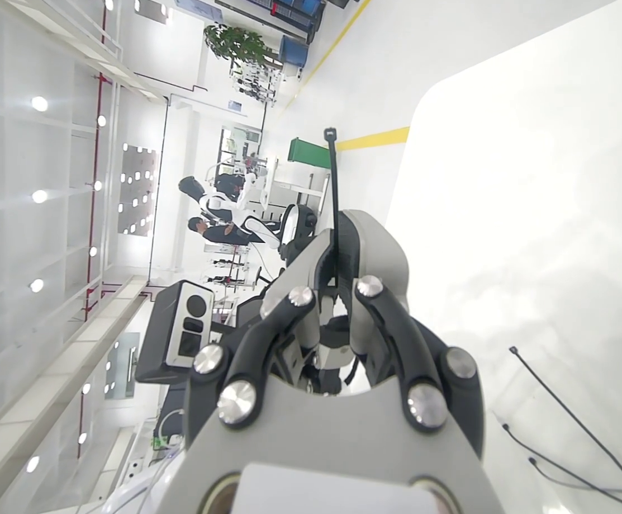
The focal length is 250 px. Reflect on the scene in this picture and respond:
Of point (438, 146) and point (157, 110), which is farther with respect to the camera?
point (157, 110)

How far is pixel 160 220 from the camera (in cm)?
601.7

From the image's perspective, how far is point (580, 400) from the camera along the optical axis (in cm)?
18.5

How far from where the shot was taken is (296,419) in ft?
0.204

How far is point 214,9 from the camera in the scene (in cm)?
359.3

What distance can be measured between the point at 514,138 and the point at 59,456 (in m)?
7.481

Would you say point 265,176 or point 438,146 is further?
point 265,176

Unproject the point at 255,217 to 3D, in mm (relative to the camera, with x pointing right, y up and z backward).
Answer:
(-609, 462, -2835)

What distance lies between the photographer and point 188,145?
5.642m

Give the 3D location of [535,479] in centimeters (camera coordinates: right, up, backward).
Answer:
(18.7, -18.2, -21.3)

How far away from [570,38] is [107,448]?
24.616 ft

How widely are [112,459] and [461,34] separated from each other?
25.177 ft

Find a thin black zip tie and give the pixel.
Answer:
(334,186)

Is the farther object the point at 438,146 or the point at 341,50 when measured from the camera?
the point at 341,50

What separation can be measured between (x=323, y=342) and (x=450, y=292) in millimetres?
193

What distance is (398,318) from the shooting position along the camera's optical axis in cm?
7.7

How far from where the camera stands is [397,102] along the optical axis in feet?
5.143

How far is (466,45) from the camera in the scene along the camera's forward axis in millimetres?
1062
